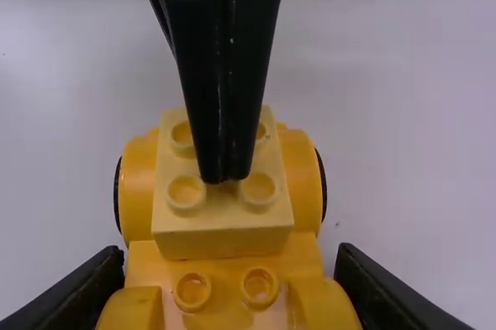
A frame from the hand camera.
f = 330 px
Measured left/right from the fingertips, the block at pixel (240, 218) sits 0.2 centimeters right.
